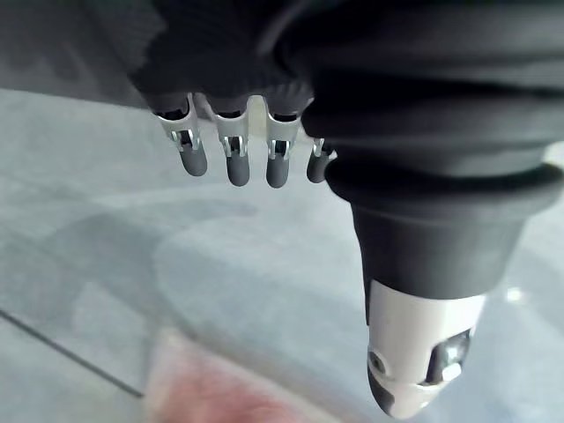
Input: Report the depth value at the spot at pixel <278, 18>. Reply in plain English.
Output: The estimated depth of the spot at pixel <278, 18> from the camera is 5.1 centimeters.
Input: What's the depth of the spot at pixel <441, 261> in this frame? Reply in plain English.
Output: As far as I can tell, the spot at pixel <441, 261> is 5.9 centimeters from the camera.
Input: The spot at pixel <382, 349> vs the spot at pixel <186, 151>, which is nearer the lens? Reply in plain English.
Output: Of the spot at pixel <382, 349> and the spot at pixel <186, 151>, the lower depth value goes to the spot at pixel <382, 349>.
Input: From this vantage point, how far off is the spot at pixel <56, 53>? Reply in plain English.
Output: The spot at pixel <56, 53> lies at roughly 24.1 centimeters from the camera.
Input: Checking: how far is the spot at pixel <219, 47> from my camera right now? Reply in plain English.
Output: The spot at pixel <219, 47> lies at roughly 6.1 centimeters from the camera.
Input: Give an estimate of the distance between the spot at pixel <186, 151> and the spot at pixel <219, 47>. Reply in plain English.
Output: From the spot at pixel <186, 151> to the spot at pixel <219, 47> it is 10.3 centimeters.
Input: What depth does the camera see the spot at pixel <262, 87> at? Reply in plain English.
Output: Measured from the camera, the spot at pixel <262, 87> is 7.0 centimeters away.
